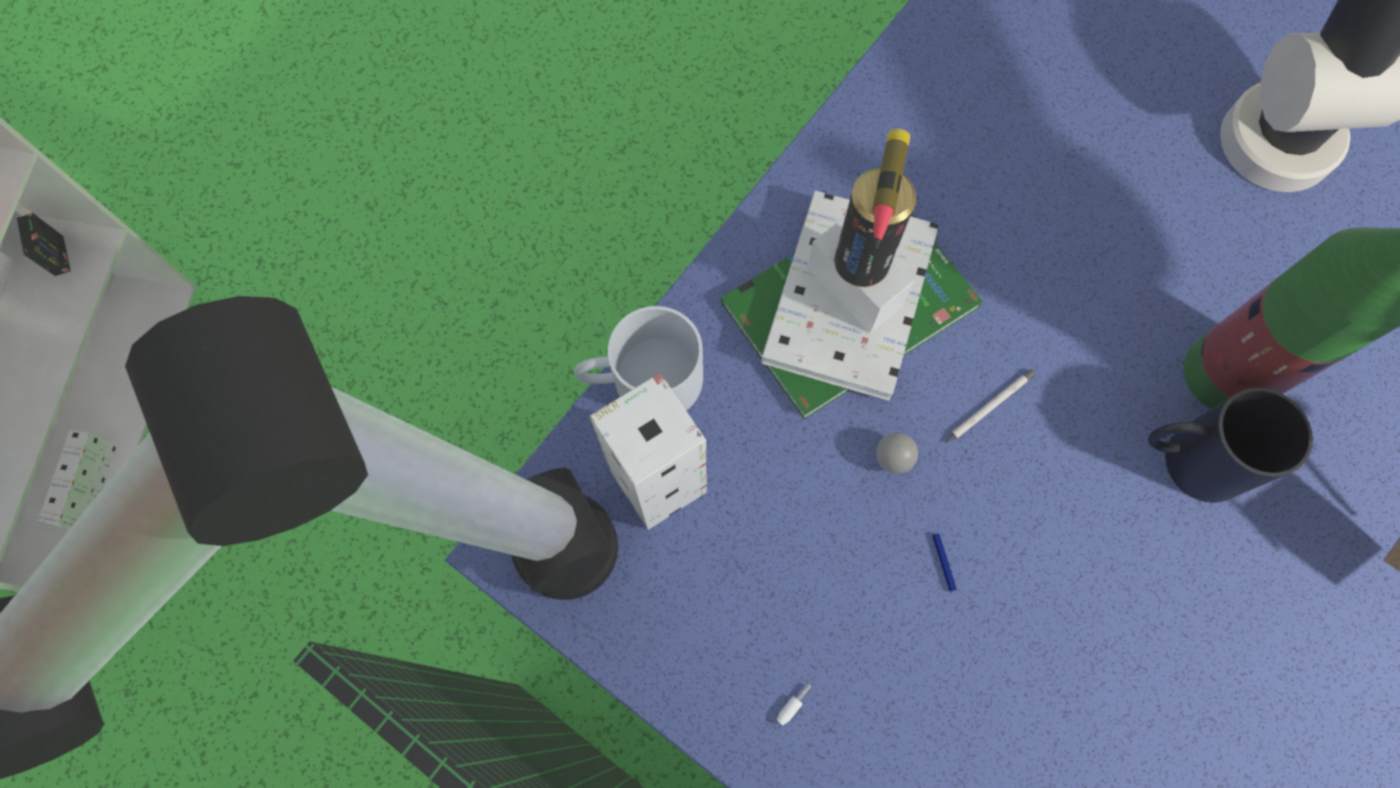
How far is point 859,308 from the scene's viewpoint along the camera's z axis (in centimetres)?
98.6

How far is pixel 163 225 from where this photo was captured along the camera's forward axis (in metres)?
2.047

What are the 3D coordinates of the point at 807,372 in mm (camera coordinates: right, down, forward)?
(107, -21, 1007)

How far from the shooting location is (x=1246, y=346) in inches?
35.85

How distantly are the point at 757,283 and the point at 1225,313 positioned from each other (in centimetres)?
48.4

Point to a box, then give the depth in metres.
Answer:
[653, 450], 0.806 metres

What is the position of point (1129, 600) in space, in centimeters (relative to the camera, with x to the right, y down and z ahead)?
(40.5, 19.5, 95.6)

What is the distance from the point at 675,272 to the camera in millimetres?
2005

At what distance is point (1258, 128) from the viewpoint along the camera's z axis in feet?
3.519

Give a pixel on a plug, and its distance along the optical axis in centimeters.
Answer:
(792,707), 91.8 centimeters

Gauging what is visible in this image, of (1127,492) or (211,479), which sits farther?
(1127,492)

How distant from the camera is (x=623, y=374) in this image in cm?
102.6

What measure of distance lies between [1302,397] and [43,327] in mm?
1844

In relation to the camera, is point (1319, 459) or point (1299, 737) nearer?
point (1299, 737)

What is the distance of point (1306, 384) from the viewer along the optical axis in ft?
3.349

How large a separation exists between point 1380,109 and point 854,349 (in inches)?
21.65

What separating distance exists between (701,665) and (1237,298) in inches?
26.23

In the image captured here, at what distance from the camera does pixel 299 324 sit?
1.485 ft

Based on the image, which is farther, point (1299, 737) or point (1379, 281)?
point (1299, 737)
